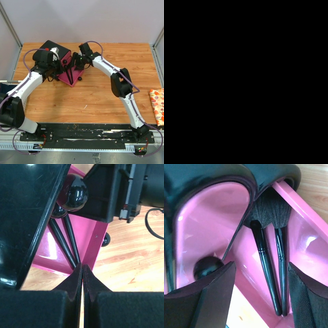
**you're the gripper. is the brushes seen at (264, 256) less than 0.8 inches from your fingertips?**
No.

